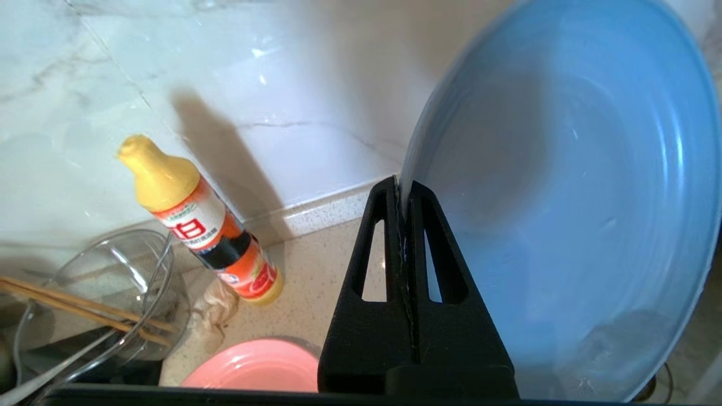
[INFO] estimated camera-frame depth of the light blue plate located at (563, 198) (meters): 0.181
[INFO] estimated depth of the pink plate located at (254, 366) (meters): 0.387
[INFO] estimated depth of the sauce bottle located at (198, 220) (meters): 0.317
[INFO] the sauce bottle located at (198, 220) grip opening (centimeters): 5.0
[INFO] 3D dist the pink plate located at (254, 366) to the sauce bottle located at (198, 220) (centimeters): 17.5
